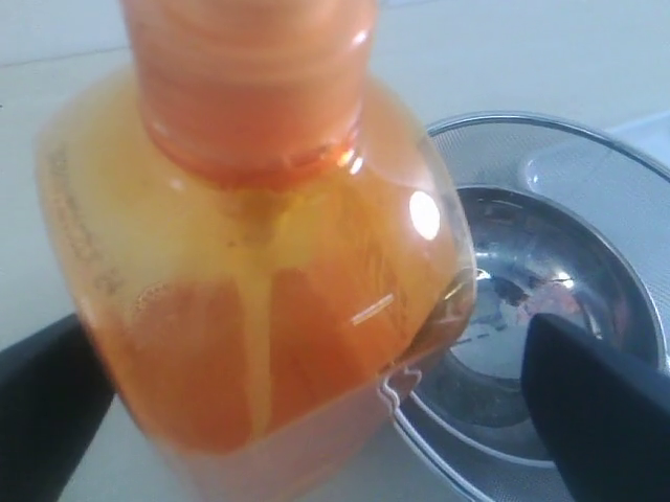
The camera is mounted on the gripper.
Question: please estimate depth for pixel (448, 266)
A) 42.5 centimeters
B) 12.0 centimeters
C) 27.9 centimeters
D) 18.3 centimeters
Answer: C

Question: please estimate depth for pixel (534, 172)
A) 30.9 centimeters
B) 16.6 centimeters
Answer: A

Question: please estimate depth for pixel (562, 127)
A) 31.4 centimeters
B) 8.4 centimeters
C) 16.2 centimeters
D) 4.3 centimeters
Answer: A

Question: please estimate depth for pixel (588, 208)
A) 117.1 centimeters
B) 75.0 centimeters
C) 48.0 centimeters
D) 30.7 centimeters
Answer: D

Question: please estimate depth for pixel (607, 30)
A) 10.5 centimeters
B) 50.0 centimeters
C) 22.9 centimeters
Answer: B

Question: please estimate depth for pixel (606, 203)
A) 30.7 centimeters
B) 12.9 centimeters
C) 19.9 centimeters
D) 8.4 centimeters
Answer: A

